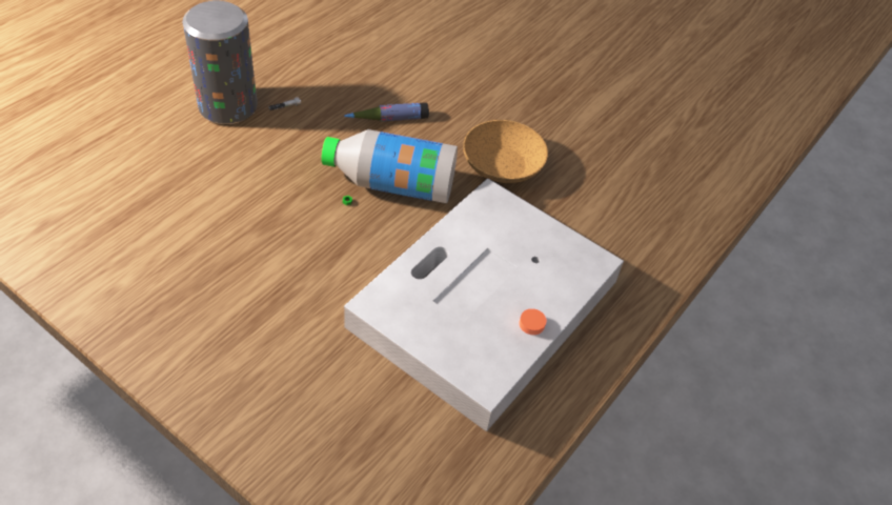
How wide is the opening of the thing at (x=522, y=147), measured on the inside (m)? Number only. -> 0.09
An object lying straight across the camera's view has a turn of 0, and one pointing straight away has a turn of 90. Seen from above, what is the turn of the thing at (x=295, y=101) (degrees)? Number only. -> 27
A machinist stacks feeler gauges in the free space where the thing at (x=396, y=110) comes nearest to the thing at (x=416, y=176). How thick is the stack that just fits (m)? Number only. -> 0.06
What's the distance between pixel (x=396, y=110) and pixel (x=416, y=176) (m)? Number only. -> 0.14
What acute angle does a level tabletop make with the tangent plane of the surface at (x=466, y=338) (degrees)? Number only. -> 0
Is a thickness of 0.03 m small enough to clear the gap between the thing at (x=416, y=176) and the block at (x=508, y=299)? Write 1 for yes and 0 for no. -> 0
